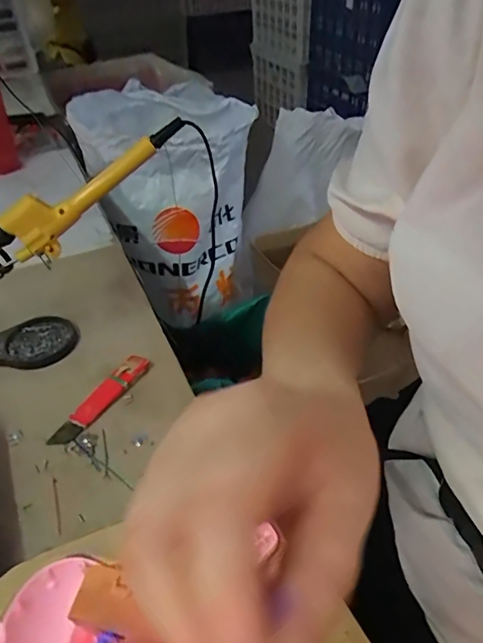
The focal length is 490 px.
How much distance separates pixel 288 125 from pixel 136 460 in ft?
3.125

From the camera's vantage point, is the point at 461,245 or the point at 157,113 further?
the point at 157,113

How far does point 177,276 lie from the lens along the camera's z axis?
0.899 metres

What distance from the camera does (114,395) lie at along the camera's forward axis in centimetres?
41.6

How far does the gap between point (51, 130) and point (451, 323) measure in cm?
85.0

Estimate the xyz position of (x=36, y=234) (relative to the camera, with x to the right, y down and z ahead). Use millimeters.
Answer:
(-170, -72, 403)

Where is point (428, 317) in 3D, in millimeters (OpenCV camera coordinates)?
(90, -2, 233)

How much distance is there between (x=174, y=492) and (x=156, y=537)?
11 millimetres

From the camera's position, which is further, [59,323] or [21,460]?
[59,323]

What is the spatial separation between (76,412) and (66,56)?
1676 millimetres

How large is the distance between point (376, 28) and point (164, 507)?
2.351m

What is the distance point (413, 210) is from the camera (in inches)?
9.88

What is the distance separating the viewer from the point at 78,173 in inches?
35.73

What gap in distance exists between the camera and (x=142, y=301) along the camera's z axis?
1.745 ft

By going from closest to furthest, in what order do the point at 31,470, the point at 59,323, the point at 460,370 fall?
1. the point at 460,370
2. the point at 31,470
3. the point at 59,323

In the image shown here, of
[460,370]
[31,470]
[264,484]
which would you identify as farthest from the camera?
[31,470]

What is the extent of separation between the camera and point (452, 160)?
0.230 metres

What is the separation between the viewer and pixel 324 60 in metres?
2.373

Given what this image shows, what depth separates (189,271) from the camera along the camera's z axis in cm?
90.0

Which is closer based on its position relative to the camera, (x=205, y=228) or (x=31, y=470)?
(x=31, y=470)

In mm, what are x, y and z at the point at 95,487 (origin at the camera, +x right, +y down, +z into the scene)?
(-105, 119, 351)

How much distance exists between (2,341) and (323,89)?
2366 mm

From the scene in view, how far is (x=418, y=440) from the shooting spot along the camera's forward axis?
35.0cm
